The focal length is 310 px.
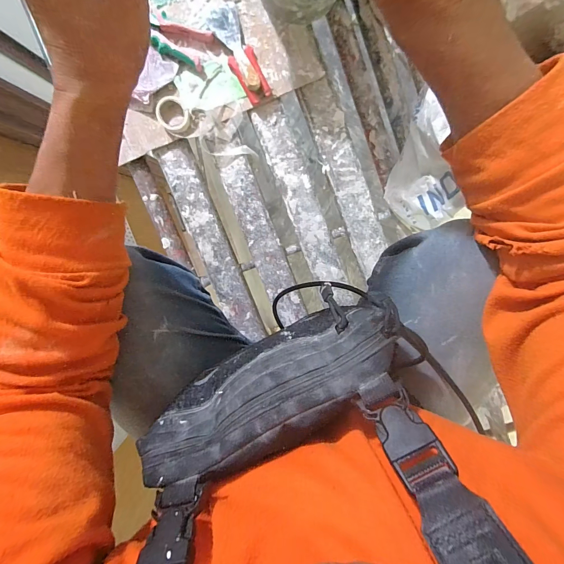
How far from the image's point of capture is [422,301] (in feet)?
0.996

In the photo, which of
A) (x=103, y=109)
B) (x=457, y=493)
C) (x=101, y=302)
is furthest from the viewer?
(x=101, y=302)

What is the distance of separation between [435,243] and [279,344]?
0.175 meters

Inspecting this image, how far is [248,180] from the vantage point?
2.090ft

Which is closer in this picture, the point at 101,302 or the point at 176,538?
the point at 176,538

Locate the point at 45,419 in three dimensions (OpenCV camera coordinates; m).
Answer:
(-0.169, 0.098, 0.222)

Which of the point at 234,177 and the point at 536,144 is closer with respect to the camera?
the point at 536,144

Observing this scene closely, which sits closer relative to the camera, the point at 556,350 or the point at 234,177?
the point at 556,350

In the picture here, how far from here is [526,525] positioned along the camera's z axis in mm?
162

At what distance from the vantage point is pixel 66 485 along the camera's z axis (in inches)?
8.05

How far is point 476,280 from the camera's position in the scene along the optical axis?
0.270 metres

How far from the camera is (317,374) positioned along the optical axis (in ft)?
0.813

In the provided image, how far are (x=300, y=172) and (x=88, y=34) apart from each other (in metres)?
0.488

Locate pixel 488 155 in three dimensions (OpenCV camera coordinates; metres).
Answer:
(0.144, -0.089, 0.218)

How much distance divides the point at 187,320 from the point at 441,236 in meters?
0.275

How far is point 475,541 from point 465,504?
1.5cm

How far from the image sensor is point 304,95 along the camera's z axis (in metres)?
0.610

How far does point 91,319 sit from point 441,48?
12.16 inches

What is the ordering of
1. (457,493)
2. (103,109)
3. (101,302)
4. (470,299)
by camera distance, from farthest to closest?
(470,299) → (101,302) → (103,109) → (457,493)

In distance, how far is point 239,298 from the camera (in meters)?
0.679

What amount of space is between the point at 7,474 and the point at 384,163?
0.677m

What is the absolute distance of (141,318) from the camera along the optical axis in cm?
30.6

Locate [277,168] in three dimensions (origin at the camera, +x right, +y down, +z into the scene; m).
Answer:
(-0.009, -0.231, 0.633)
